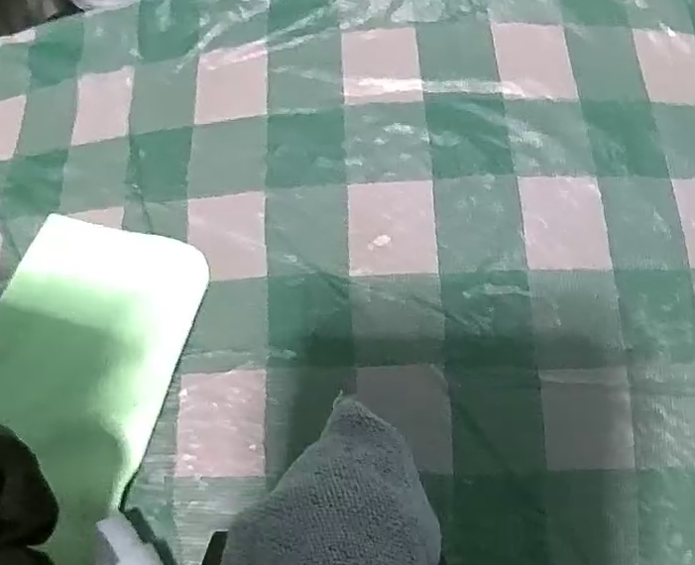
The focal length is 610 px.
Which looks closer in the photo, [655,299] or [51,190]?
[655,299]

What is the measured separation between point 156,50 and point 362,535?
0.755 ft

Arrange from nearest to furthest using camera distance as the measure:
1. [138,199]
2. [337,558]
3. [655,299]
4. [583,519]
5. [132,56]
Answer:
[337,558]
[583,519]
[655,299]
[138,199]
[132,56]

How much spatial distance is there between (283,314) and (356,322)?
2.5cm

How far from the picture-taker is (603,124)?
0.696 ft

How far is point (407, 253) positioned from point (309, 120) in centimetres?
6.6

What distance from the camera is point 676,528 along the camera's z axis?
0.156 metres

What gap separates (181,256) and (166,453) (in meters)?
0.070

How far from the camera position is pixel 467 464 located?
0.573 feet

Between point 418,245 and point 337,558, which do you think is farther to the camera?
point 418,245

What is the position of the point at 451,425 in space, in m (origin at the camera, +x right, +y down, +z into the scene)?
(0.032, 0.043, 0.180)

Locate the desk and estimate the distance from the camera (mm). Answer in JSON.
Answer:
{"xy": [647, 315], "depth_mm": 185}

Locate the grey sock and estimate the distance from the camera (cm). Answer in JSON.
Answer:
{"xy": [335, 543], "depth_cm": 8.4}

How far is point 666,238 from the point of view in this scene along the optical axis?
0.194 meters

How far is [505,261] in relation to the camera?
0.654ft

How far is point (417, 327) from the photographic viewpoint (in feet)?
0.638

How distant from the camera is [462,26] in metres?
0.229

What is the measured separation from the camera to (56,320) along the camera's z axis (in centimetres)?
20.7

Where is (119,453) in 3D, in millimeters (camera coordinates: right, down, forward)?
(-75, 54, 186)
